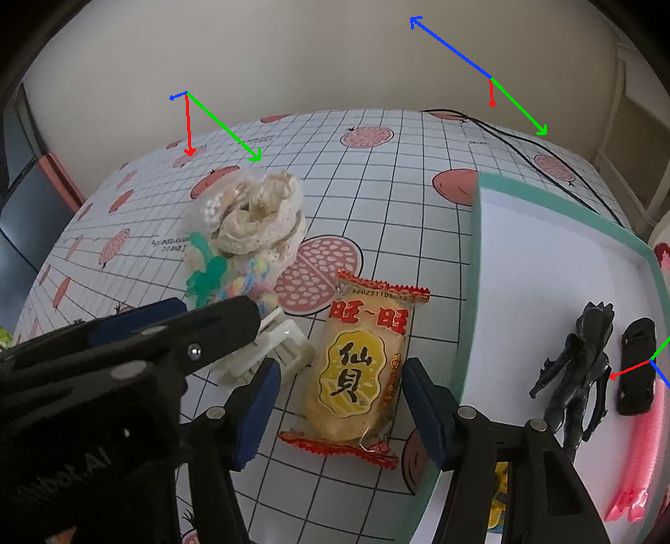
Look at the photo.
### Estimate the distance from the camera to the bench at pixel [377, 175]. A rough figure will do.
23 centimetres

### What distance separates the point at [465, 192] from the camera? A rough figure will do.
20 centimetres

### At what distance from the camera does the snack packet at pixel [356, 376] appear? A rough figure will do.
11 centimetres

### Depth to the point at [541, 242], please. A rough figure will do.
16 centimetres

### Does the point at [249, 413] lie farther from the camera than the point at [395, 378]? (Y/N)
N

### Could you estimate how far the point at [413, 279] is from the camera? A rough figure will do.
16 centimetres

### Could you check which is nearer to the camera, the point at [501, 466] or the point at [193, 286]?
the point at [501, 466]

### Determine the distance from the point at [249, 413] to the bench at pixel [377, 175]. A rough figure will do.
23 centimetres

